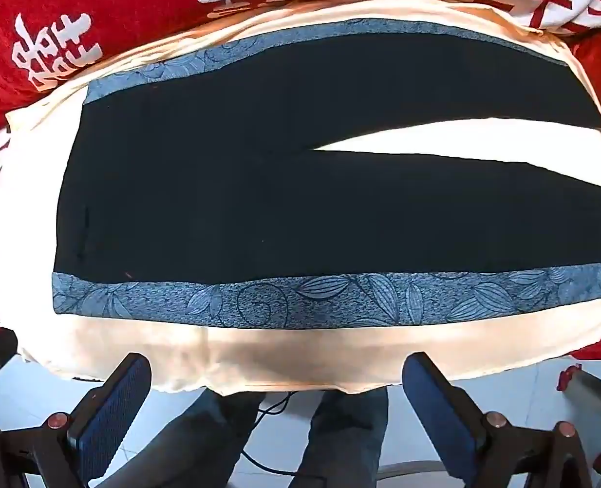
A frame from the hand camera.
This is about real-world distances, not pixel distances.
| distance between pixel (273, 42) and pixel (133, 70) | 21.1 cm |
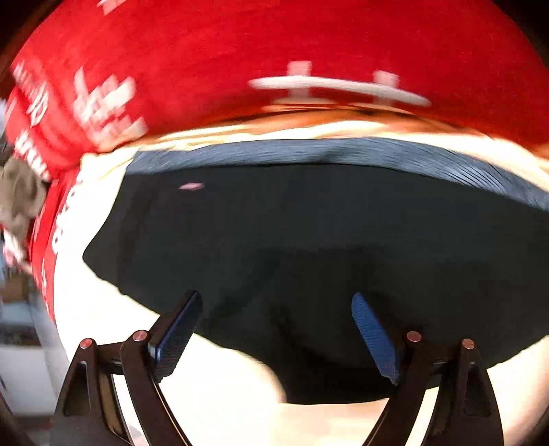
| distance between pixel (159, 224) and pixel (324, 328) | 18.7 cm |
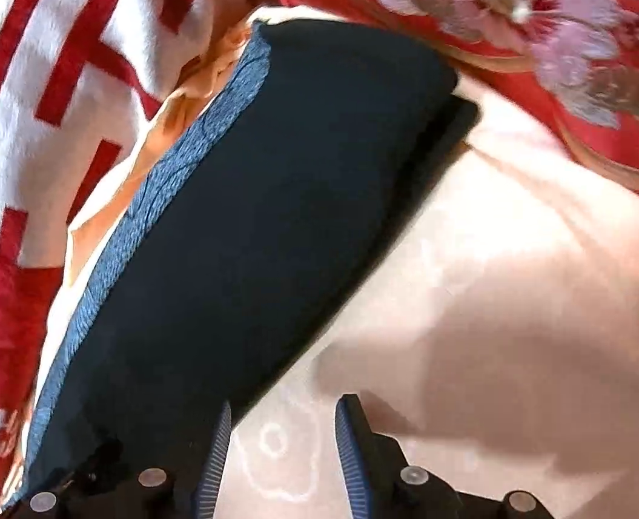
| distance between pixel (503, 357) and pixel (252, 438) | 11.6 cm |
